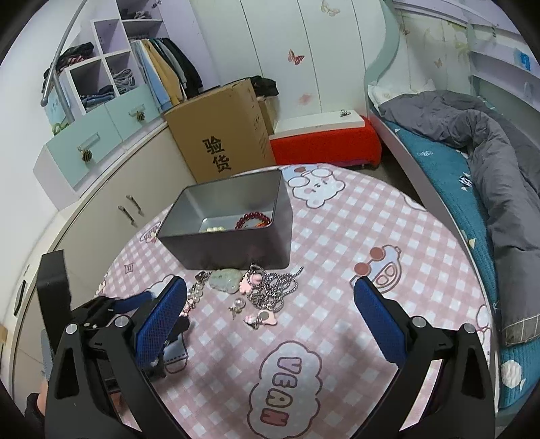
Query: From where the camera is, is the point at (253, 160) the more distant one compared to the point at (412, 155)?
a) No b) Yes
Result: b)
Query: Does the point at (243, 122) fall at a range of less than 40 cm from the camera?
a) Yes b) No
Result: b)
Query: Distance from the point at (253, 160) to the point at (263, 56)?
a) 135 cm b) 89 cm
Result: b)
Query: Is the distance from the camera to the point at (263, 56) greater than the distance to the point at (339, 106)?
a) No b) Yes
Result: a)
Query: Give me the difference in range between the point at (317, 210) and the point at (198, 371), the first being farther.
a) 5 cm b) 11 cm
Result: b)
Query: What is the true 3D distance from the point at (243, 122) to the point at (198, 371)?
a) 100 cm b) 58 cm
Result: a)
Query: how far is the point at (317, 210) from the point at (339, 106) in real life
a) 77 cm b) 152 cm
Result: b)
